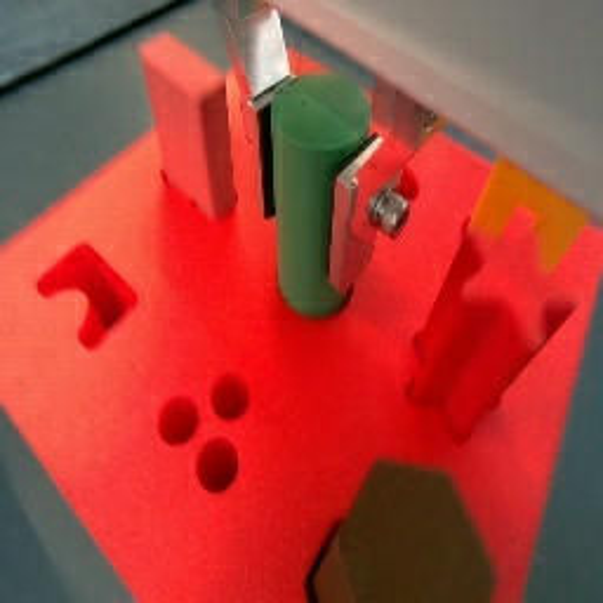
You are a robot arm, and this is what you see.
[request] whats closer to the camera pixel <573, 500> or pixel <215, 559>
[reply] pixel <215, 559>
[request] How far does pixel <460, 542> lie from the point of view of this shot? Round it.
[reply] about 3 inches
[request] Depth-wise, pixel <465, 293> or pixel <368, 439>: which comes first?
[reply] pixel <465, 293>
